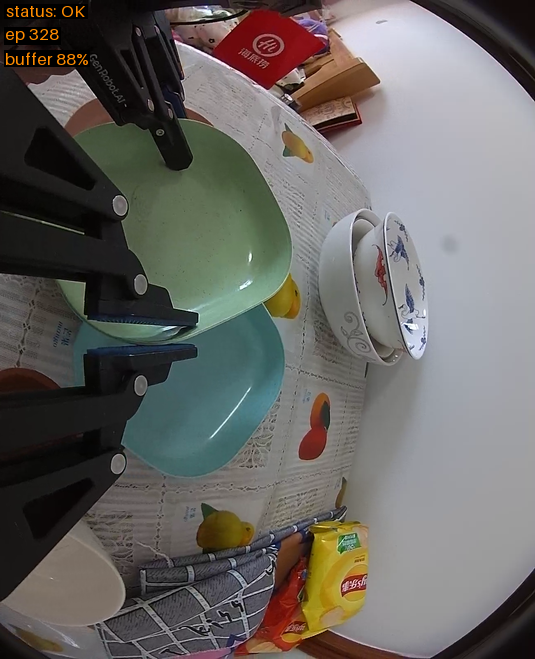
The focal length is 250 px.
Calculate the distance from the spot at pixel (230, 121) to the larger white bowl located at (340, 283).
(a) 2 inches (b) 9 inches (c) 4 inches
(b)
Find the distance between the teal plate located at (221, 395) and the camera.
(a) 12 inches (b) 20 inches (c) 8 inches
(c)
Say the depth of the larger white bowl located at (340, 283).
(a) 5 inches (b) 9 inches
(b)
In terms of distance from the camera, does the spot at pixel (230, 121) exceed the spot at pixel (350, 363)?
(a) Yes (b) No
(b)
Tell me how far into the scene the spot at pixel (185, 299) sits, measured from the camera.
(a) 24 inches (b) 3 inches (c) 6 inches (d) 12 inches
(c)
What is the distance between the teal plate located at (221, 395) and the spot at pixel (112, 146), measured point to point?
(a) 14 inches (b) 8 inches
(b)
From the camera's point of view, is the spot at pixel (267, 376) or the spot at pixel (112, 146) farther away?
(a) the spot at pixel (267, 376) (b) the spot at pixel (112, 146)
(a)
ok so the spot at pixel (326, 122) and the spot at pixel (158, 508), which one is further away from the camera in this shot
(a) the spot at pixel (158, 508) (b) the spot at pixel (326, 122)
(b)
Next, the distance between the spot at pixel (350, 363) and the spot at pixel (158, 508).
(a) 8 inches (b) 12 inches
(b)
